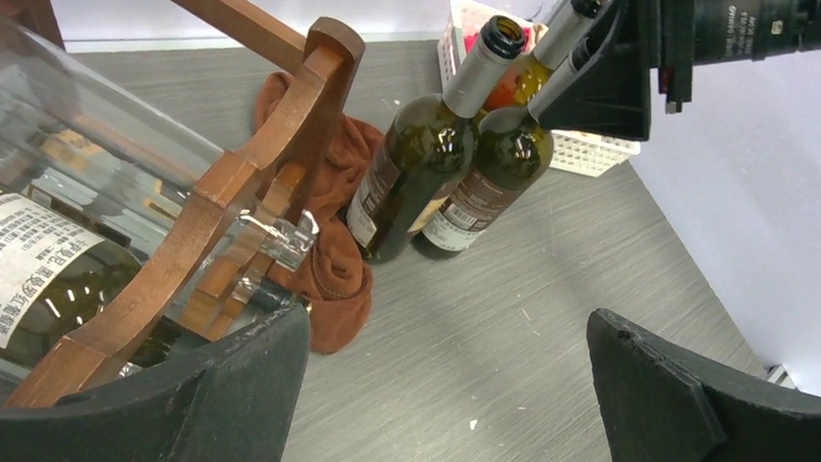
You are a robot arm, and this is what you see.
The Euclidean distance from the gripper fingertips to the brown cloth at column 332, row 278 is 31.1 cm.
The remaining forward travel before the fingers are even with the wine bottle at column 516, row 144 is 24.2 cm.
The side-to-side move that centers the gripper on the wine bottle at column 516, row 144 is 5.5 cm right.
